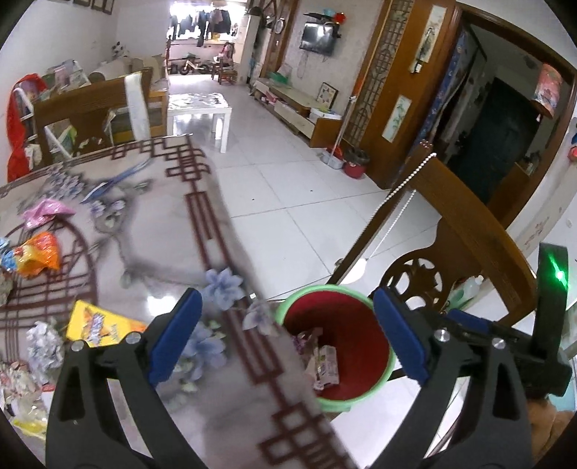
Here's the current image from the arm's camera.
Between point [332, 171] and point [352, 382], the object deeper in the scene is point [332, 171].
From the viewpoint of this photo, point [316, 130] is 2240mm away.
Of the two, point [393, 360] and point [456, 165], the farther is point [456, 165].
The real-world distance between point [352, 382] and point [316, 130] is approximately 2337mm.
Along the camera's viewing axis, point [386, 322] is 93mm out.
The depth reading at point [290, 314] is 421mm.
